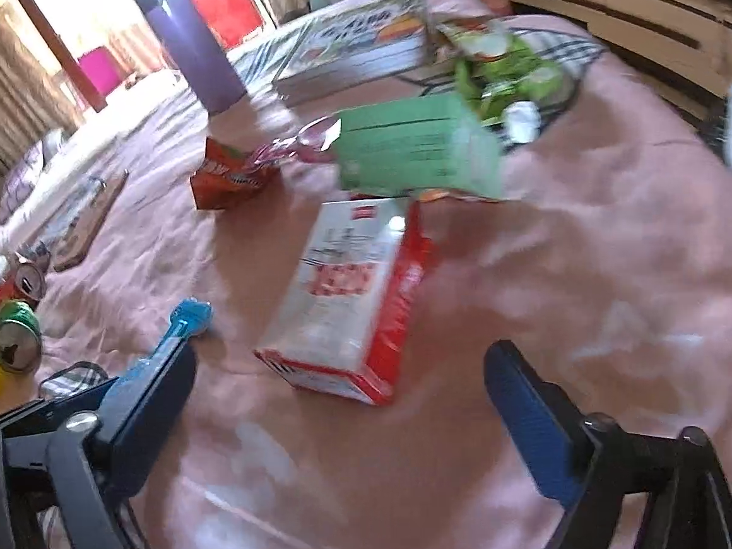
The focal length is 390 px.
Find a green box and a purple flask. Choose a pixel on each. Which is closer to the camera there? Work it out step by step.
Green box: at (418, 148), depth ≈ 12.9 cm
Purple flask: at (197, 47), depth ≈ 41.9 cm
Depths: 12.9 < 41.9
Closer to the camera: green box
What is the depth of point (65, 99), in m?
1.99
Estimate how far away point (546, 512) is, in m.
0.09
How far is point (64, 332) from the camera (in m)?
0.29
